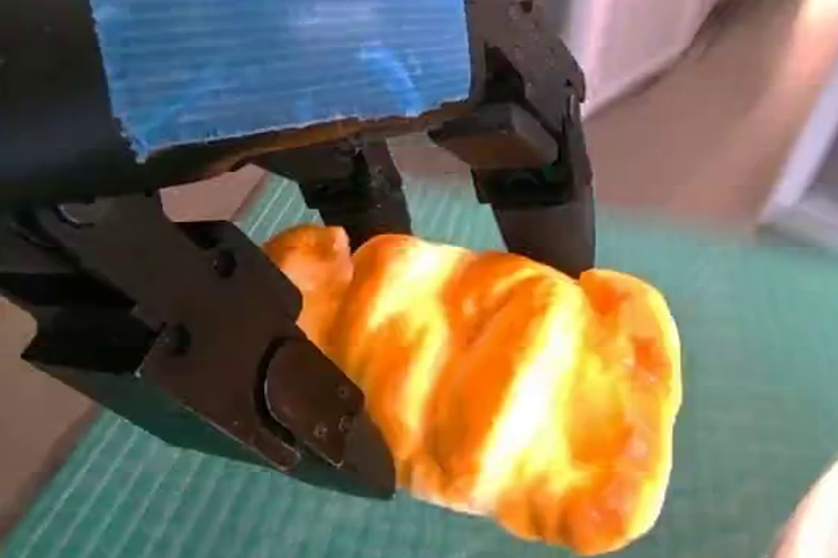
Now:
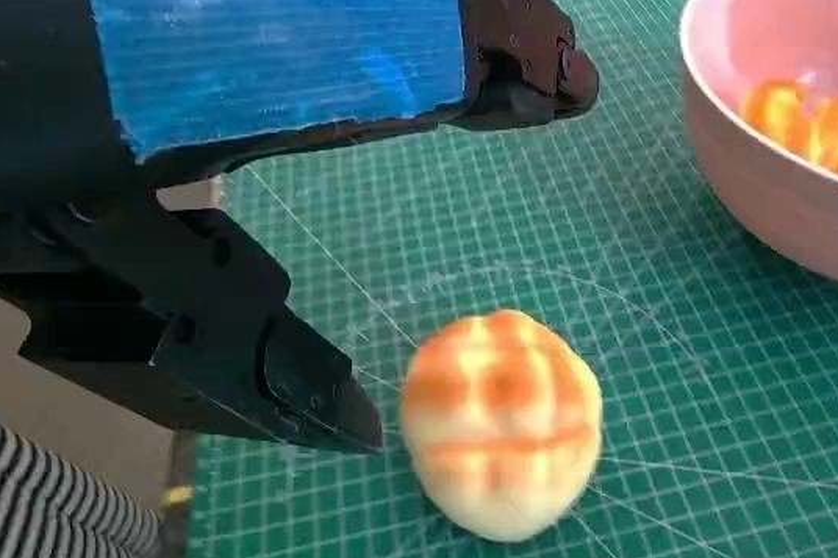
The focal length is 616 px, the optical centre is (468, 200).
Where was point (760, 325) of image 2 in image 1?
out of view
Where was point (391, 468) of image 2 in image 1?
out of view
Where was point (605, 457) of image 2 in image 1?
out of view
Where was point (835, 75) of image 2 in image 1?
out of view
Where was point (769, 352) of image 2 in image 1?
out of view
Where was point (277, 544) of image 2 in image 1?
out of view
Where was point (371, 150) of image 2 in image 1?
hidden
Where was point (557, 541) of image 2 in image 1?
out of view
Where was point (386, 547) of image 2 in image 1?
out of view
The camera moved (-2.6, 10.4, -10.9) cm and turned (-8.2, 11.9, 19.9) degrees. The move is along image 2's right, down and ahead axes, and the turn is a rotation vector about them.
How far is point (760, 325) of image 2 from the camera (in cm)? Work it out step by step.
In image 1: out of view, so can't triangulate
Depth ≈ 26.5 cm
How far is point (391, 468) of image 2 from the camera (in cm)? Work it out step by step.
In image 1: out of view, so can't triangulate
Depth ≈ 23.4 cm
